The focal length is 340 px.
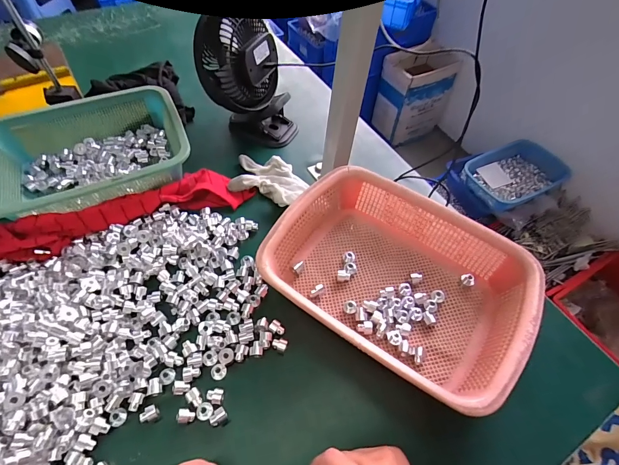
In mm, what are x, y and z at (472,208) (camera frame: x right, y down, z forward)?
(605, -88, 1265)

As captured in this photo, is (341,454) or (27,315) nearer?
(341,454)

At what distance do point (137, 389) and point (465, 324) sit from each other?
0.387m

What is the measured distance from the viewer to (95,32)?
2.514 ft

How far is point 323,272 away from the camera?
1.523ft

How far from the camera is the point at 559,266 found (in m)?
1.137

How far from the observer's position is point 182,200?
1.644 ft

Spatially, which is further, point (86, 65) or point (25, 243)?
point (86, 65)

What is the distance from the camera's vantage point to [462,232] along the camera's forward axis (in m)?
0.436

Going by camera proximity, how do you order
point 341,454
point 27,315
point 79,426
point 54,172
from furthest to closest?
point 54,172, point 27,315, point 79,426, point 341,454

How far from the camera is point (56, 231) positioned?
44.0cm

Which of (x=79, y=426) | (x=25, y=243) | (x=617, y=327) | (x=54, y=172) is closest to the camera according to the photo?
(x=79, y=426)

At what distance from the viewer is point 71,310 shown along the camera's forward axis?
1.265 ft

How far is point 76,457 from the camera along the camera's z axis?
0.326 m

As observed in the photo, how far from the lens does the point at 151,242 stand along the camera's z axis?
0.460m

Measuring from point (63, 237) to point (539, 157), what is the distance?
56.19 inches

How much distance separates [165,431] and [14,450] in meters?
0.128

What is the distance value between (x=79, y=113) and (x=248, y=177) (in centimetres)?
29.5

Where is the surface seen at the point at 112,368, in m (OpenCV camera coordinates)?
(-0.212, 0.146, 0.366)

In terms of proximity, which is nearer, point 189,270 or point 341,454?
point 341,454

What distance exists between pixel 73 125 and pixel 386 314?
0.562 metres

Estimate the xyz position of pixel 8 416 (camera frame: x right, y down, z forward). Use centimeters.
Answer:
(-28.2, 17.3, 31.9)

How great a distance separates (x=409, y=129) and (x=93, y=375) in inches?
59.18
